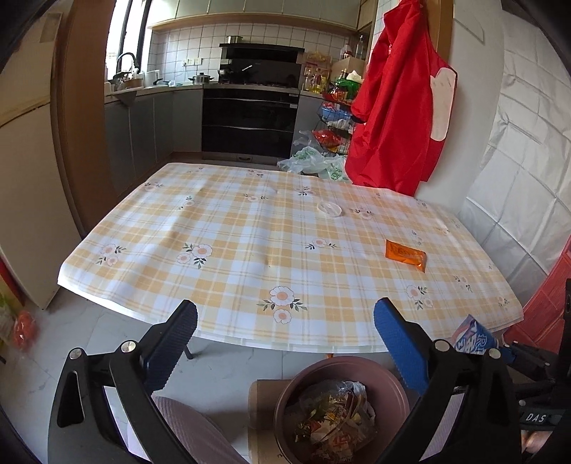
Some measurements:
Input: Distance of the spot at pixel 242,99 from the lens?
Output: It's about 170.5 centimetres away.
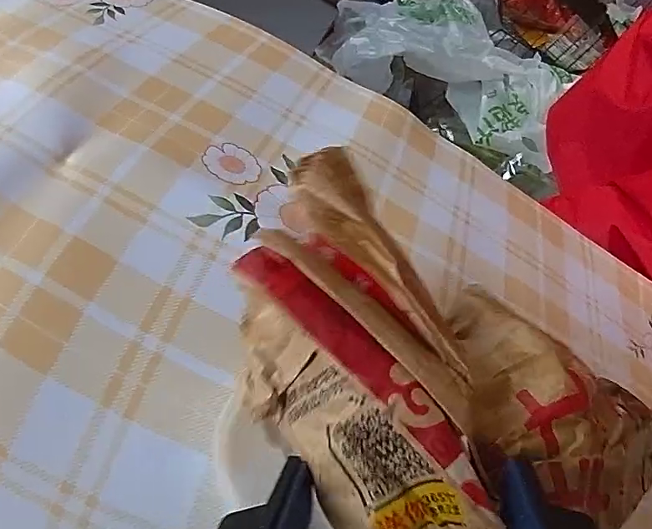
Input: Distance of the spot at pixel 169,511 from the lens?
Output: It's about 12.9 centimetres away.
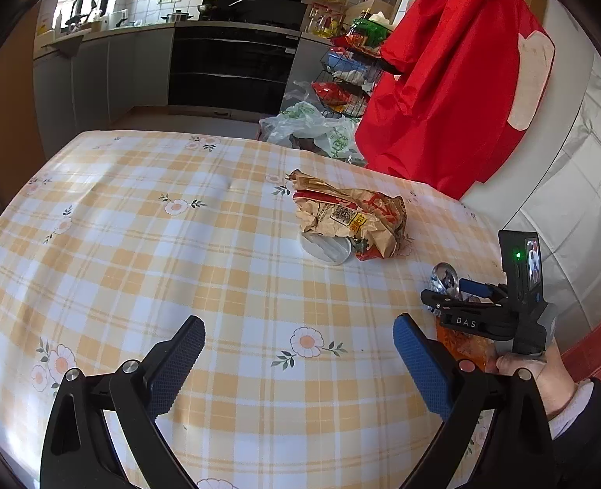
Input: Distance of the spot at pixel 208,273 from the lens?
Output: It's about 22.3 centimetres away.
